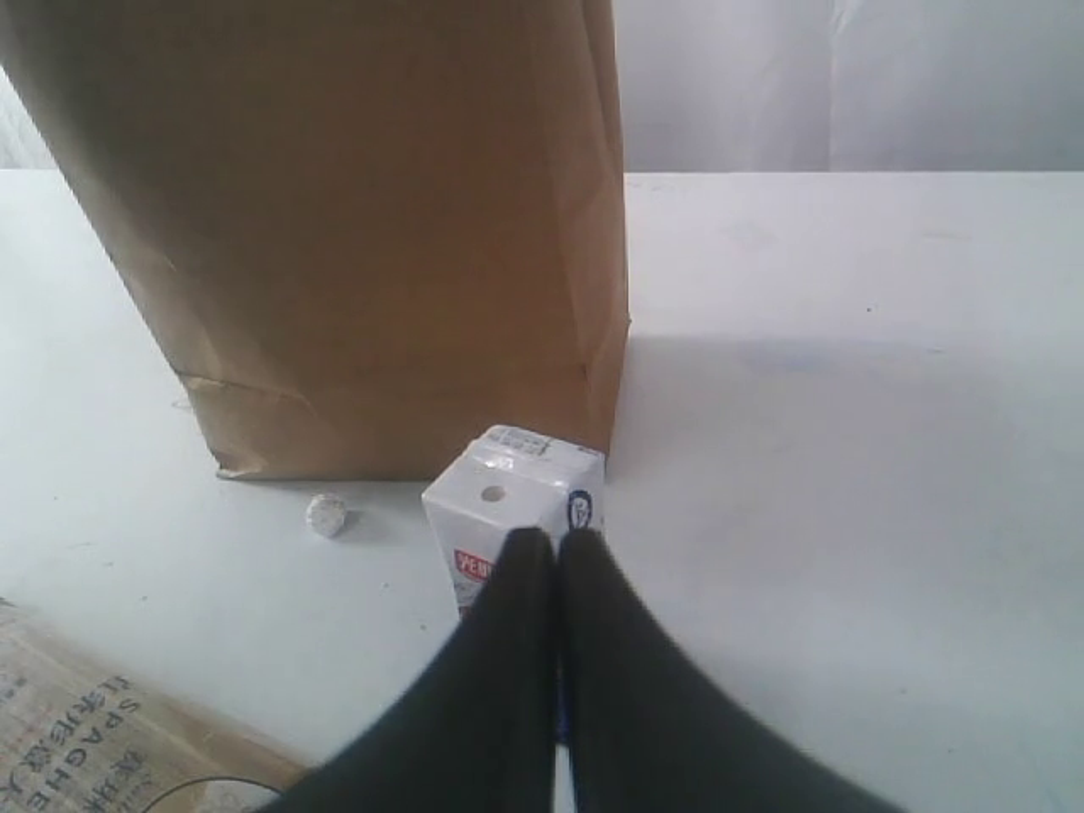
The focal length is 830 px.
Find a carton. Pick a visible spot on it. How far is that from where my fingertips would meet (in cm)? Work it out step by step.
Where the fingertips would meet: at (535, 591), depth ~ 12.0 cm
Carton: at (508, 498), depth ~ 26.0 cm
Forward = object depth - fingertip depth = 26.0 - 12.0 = 14.0 cm
Right of the fingertips ~ -0.9 cm
Down from the fingertips ~ 0.8 cm
Straight-line distance = sqrt(forward**2 + right**2 + down**2) = sqrt(14.0**2 + (-0.9)**2 + 0.8**2) = 14.1 cm
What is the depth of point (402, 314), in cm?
35.7
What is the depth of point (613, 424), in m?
0.446
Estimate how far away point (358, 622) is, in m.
0.359
